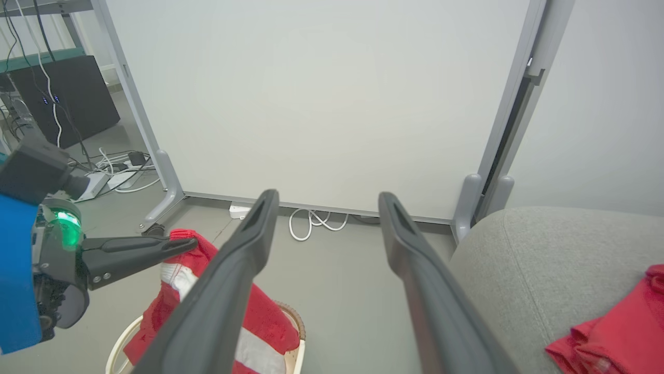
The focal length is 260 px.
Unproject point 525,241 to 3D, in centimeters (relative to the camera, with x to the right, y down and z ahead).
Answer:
(25.8, 7.4, 32.7)

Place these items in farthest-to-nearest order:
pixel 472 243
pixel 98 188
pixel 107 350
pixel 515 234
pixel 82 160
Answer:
pixel 82 160, pixel 98 188, pixel 107 350, pixel 472 243, pixel 515 234

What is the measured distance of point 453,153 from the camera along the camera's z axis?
63.6 centimetres

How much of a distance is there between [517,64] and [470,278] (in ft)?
1.45

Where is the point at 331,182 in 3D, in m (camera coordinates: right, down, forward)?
(0.003, -0.008, 0.756)

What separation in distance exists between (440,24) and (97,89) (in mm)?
2041

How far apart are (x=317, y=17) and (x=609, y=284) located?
626mm

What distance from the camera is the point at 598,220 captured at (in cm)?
33.8

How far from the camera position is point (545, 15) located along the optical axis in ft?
1.48

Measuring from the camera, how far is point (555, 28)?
0.46 metres

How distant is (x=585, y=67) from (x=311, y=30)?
0.56 metres

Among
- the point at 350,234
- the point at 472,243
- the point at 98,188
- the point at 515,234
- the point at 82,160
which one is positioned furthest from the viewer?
the point at 82,160

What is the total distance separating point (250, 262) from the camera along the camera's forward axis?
0.08 m

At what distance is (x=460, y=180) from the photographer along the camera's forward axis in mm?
673

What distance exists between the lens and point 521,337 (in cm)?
24.7

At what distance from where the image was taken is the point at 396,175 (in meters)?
0.70

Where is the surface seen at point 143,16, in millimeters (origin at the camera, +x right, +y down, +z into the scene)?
(-454, -411, 594)

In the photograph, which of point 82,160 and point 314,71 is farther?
point 82,160

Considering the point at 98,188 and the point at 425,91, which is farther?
the point at 98,188

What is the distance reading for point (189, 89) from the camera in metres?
0.68

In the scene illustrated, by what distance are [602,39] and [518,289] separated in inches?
20.55

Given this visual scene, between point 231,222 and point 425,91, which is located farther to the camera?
point 231,222

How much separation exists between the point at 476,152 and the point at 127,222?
1.14m
